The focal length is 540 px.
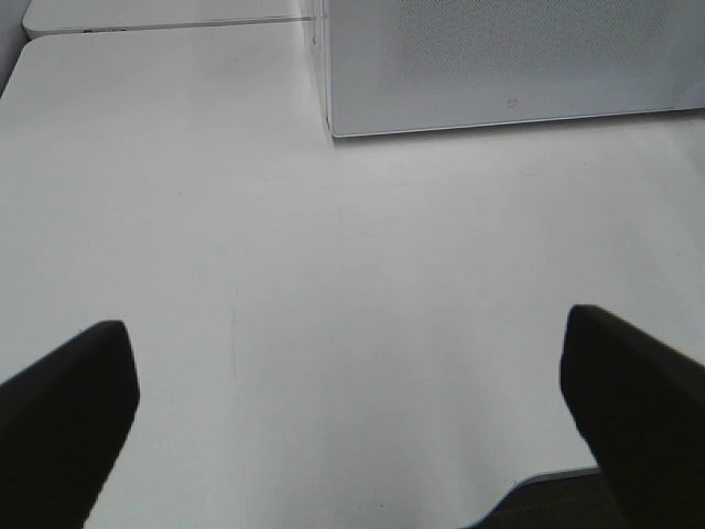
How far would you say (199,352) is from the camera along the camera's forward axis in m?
0.395

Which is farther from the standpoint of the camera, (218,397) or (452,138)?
(452,138)

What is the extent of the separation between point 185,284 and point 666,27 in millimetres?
464

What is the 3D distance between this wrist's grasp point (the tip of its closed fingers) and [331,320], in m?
0.292

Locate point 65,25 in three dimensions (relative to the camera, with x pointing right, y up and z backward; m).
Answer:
(-0.356, 0.268, -0.686)

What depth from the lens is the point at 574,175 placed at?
508 mm

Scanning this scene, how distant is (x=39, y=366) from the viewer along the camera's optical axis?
0.096m

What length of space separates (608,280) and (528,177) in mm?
123

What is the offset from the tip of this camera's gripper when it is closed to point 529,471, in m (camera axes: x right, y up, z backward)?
(0.111, -0.112, -0.220)

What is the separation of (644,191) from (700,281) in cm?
10.0

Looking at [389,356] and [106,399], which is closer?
[106,399]

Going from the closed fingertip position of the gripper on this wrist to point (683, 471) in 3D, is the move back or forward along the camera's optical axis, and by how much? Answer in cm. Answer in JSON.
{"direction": "back", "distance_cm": 3.6}

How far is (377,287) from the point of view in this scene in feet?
1.410

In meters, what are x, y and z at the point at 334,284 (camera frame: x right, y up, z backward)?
(-0.013, -0.035, -0.432)

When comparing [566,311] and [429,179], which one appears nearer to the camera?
[566,311]

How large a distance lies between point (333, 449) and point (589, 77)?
40.0 centimetres

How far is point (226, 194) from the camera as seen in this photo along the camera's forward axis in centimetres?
49.7

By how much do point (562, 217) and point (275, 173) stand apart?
0.262 meters

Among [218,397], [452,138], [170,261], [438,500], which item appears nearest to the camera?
[438,500]

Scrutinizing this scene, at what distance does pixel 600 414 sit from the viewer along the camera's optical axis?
0.109 meters

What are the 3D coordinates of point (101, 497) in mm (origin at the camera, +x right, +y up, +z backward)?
(-150, -155, -332)

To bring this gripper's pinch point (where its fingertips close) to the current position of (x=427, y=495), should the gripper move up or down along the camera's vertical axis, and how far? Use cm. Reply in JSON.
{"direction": "down", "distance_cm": 12.3}

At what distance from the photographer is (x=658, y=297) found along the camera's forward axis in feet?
1.385

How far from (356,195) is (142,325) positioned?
0.689 ft

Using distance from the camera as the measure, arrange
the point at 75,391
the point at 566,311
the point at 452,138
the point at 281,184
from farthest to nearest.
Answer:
the point at 452,138 → the point at 281,184 → the point at 566,311 → the point at 75,391

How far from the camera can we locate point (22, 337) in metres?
0.403

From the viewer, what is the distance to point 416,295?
424 mm
